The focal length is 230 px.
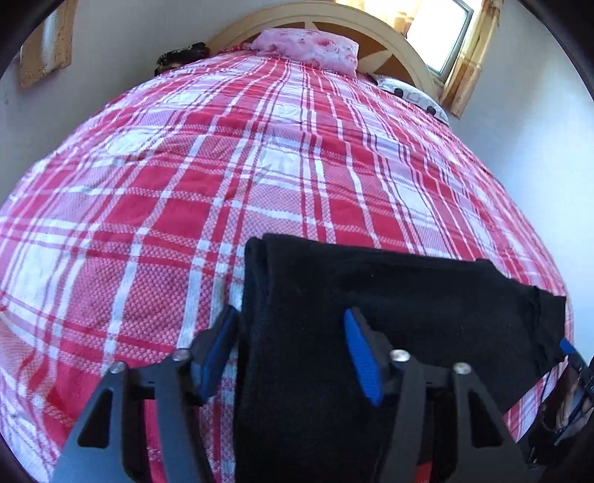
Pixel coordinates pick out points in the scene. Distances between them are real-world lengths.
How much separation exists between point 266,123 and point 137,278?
231 millimetres

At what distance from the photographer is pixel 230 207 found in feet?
0.504

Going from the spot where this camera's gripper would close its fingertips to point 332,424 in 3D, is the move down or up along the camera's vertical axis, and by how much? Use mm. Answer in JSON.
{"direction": "down", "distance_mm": 41}

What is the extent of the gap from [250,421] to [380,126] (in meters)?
0.476

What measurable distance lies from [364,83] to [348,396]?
128.6 centimetres

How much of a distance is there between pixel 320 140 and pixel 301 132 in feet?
0.092

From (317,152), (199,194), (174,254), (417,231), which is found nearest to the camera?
(174,254)

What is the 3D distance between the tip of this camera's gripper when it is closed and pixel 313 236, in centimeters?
5.8

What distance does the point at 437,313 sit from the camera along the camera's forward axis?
13.2 centimetres

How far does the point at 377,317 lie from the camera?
0.120 meters

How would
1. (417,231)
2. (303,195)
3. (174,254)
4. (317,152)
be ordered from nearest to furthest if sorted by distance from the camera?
(174,254) → (303,195) → (417,231) → (317,152)

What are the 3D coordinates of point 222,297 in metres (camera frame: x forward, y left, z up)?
(0.116, 0.036, -0.023)

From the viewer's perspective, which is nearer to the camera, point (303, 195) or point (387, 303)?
point (387, 303)

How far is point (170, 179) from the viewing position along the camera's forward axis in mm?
154

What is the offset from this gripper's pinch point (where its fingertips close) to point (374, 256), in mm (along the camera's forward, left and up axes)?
(10, -54, 33)

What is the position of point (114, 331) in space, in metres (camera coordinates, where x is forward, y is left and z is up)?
(0.086, 0.091, -0.040)

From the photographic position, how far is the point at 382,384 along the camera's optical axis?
0.203ft

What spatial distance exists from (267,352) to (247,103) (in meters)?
0.338

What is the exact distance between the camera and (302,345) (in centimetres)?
9.8

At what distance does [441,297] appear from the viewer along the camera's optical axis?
0.140m

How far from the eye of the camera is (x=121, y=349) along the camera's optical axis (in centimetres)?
8.3

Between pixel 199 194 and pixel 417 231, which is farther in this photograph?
pixel 417 231

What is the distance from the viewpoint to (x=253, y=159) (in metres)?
0.199

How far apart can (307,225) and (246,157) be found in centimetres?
9.4

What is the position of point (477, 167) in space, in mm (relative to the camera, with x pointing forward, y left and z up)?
(639, -759, 350)

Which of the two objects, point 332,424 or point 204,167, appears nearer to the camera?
point 332,424

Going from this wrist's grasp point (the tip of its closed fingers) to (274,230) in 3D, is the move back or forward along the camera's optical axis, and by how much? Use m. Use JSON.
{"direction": "forward", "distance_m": 0.022}
